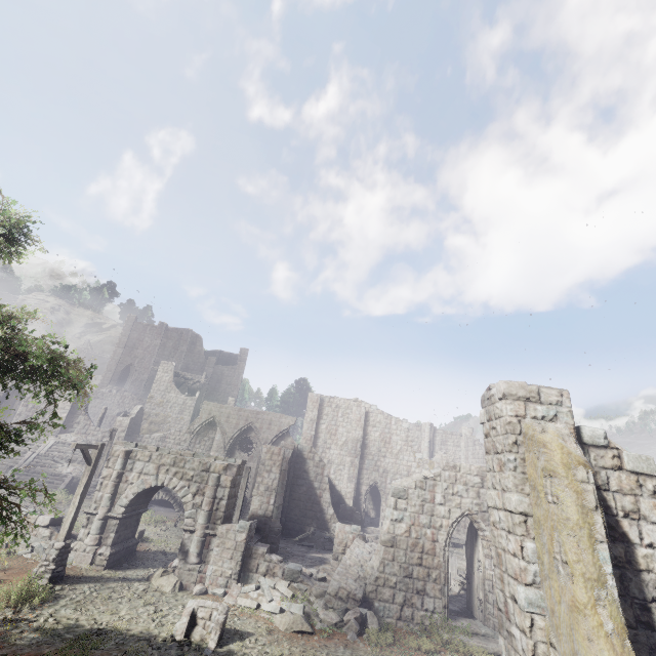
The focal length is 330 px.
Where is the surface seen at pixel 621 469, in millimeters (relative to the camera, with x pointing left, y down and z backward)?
(-5802, 2805, -6480)

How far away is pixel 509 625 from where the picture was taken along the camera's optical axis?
235 inches

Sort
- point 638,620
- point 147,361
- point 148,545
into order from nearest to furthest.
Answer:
point 638,620 < point 148,545 < point 147,361

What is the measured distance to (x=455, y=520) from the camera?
14.1m

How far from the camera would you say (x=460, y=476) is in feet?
48.4

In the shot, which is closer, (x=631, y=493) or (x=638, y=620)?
(x=638, y=620)

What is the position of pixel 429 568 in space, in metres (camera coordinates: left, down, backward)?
(-4.19, 9.88, -13.48)

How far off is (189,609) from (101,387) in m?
50.6

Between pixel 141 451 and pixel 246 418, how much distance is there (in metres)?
20.2

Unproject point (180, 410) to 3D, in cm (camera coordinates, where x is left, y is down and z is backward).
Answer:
(1976, 1108, -4406)

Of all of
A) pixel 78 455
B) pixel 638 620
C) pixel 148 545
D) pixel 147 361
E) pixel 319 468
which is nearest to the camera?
pixel 638 620

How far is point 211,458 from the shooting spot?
51.5ft

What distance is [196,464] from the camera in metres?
15.6

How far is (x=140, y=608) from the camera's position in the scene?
11297mm

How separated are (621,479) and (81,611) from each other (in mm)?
15503

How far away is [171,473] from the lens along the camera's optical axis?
50.5 feet

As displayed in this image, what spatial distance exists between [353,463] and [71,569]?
2413cm

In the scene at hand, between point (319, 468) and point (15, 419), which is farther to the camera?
point (15, 419)

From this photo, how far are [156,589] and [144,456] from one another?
539cm

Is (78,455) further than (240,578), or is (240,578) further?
(78,455)

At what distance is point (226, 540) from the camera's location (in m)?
14.1

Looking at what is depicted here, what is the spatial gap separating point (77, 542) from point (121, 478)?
9.41 ft

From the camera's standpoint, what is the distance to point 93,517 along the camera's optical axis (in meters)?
14.7
